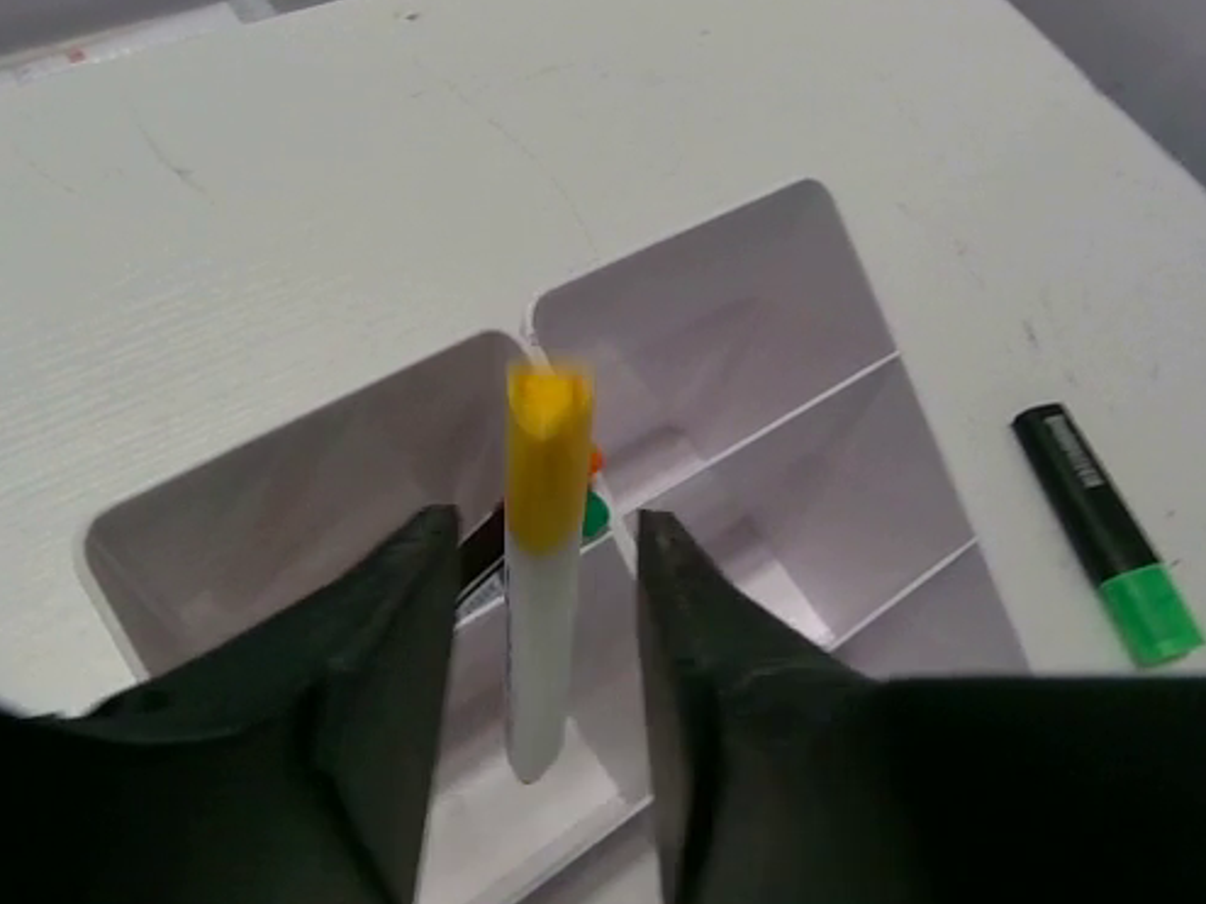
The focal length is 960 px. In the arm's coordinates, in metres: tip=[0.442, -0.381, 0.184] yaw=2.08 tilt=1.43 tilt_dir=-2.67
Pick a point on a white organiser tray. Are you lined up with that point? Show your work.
White organiser tray: pixel (793, 315)
Where the gripper would land, going straight down: (544, 530)
Error right in the image: about 0.084 m
Error up in the image: about 0.107 m
Image right, in the arm's axes = (cos(yaw), sin(yaw)) = (cos(2.08), sin(2.08)) = (-0.487, 0.873)
Image up, in the arm's axes = (-sin(yaw), cos(yaw)) = (-0.873, -0.487)
Move = error right * image right + error up * image up = 0.084 * (-0.487, 0.873) + 0.107 * (-0.873, -0.487) = (-0.134, 0.021) m
New position = tip + move = (0.442, -0.381) + (-0.134, 0.021) = (0.308, -0.360) m
Distance to move = sqrt((-0.134)^2 + 0.021^2) = 0.136 m
Lined up (within 0.02 m)? 0.136 >= 0.02, so no
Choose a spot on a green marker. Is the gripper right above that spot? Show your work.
Green marker: pixel (1107, 539)
Where the gripper would land, going straight down: (544, 530)
Error right in the image: about 0.243 m
Error up in the image: about 0.086 m
Image right, in the arm's axes = (cos(yaw), sin(yaw)) = (cos(2.08), sin(2.08)) = (-0.487, 0.873)
Image up, in the arm's axes = (-sin(yaw), cos(yaw)) = (-0.873, -0.487)
Move = error right * image right + error up * image up = 0.243 * (-0.487, 0.873) + 0.086 * (-0.873, -0.487) = (-0.193, 0.170) m
New position = tip + move = (0.442, -0.381) + (-0.193, 0.170) = (0.249, -0.211) m
Distance to move = sqrt((-0.193)^2 + 0.170^2) = 0.257 m
Lined up (within 0.02 m)? 0.257 >= 0.02, so no
